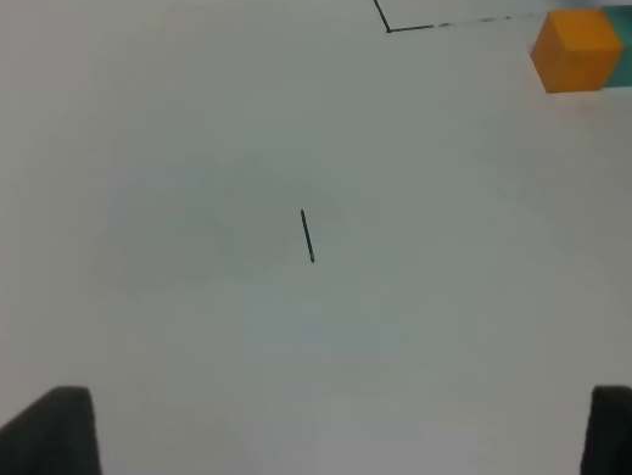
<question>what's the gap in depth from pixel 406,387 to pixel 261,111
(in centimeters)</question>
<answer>10.3 centimeters</answer>
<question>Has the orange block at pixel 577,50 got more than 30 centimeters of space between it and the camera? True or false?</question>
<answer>true</answer>
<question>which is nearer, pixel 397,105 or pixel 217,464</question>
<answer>pixel 217,464</answer>
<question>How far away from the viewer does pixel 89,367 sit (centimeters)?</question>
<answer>38.2 centimeters</answer>
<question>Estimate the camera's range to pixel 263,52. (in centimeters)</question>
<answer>52.0 centimeters</answer>
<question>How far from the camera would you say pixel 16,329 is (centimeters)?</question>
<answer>39.1 centimeters</answer>
